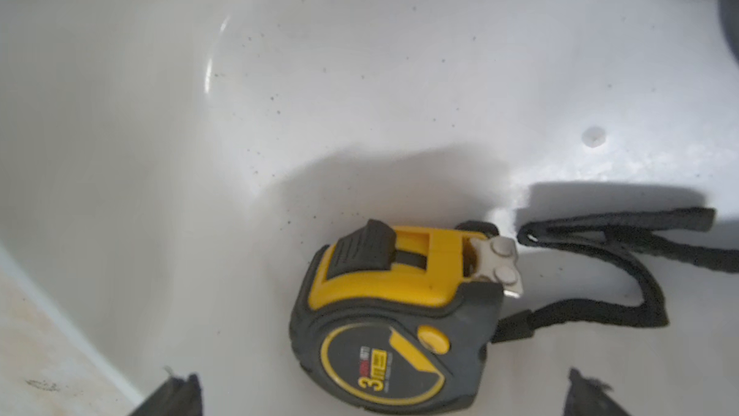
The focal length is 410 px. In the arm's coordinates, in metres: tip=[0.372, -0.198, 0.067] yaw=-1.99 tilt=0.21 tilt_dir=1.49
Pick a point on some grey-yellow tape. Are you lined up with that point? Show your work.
Grey-yellow tape: pixel (389, 328)
Going straight down, the gripper lands at: (377, 324)
Gap right in the picture ≈ 0.004 m
Gap up in the picture ≈ -0.002 m
Picture right, in the arm's axes = (cos(yaw), sin(yaw)) = (cos(-1.99), sin(-1.99)) = (-0.407, -0.913)
Picture up, in the arm's axes = (-sin(yaw), cos(yaw)) = (0.913, -0.407)
Move = gap right · picture right + gap up · picture up = 0.004 · (-0.407, -0.913) + (-0.002) · (0.913, -0.407) = (-0.003, -0.003) m
Goal = tip + move = (0.372, -0.198) + (-0.003, -0.003) = (0.369, -0.201) m
Distance to move = √((-0.003)² + (-0.003)²) = 0.004 m
Lined up (within 0.02 m)? 0.004 < 0.02, so yes
